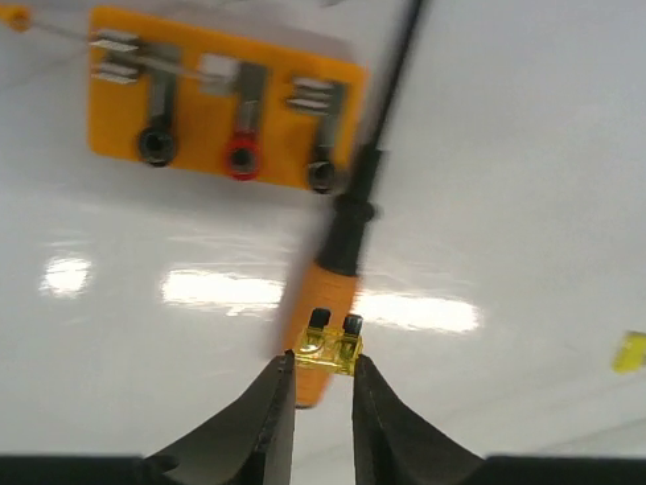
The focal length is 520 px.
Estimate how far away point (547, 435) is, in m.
0.260
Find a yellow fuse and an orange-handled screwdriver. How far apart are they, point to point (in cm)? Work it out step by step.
Yellow fuse: at (633, 356), depth: about 24.2 cm
Orange-handled screwdriver: at (330, 282), depth: about 17.4 cm
Gap across the image: about 14.7 cm
Depth gap = 24.2 - 17.4 = 6.8 cm
Straight-line distance = sqrt(gap across the image^2 + depth gap^2) = sqrt(14.7^2 + 6.8^2) = 16.2 cm
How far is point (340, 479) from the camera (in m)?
0.249
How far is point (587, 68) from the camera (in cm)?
17.1
